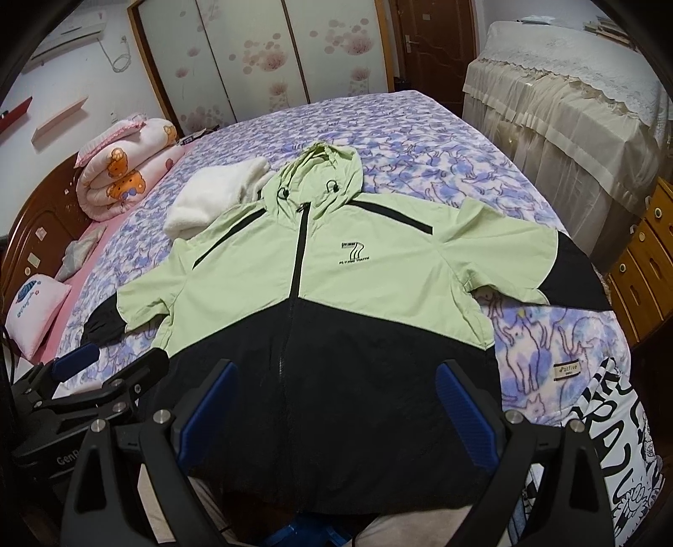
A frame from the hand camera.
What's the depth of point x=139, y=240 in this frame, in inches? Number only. 26.6
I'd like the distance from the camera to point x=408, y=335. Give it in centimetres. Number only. 31.6
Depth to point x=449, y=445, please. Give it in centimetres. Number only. 23.8
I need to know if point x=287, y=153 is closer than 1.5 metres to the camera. Yes.
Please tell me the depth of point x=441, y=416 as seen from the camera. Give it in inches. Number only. 10.2
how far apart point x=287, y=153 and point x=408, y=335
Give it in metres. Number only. 0.754
